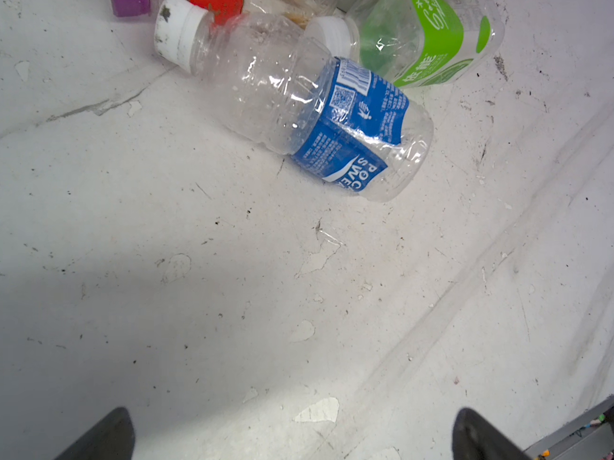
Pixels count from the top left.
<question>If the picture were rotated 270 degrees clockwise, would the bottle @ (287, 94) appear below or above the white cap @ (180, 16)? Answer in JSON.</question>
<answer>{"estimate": "above"}</answer>
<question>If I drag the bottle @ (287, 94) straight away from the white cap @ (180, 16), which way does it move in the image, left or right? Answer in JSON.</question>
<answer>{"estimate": "right"}</answer>
